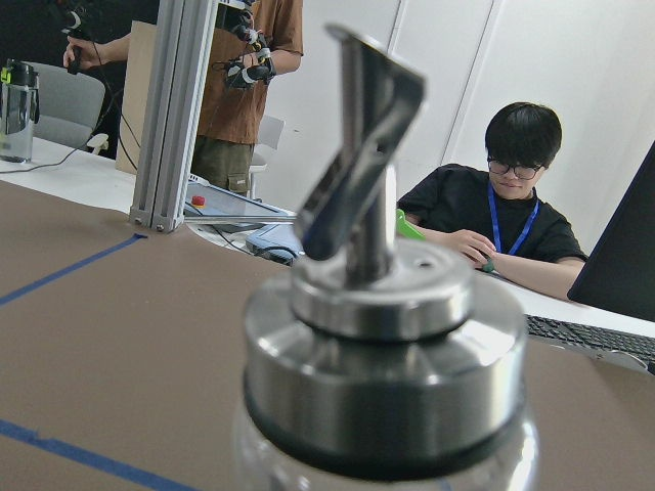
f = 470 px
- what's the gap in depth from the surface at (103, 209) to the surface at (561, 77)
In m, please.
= 1.57
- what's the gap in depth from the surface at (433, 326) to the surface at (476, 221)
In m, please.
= 1.24
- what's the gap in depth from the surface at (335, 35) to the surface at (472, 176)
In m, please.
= 1.27
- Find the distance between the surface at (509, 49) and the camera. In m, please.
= 2.26
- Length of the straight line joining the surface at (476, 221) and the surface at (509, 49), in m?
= 1.29
